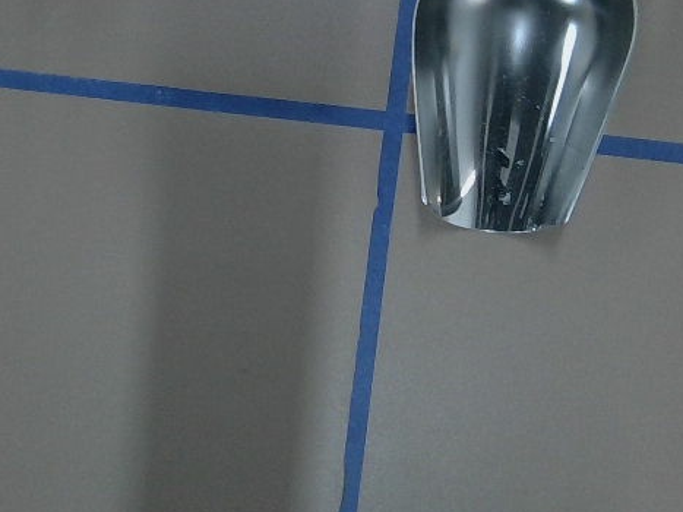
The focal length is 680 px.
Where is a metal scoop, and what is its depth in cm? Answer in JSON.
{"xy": [525, 89], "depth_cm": 30.7}
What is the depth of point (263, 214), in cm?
35.1
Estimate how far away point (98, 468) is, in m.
0.362
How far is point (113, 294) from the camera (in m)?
0.359
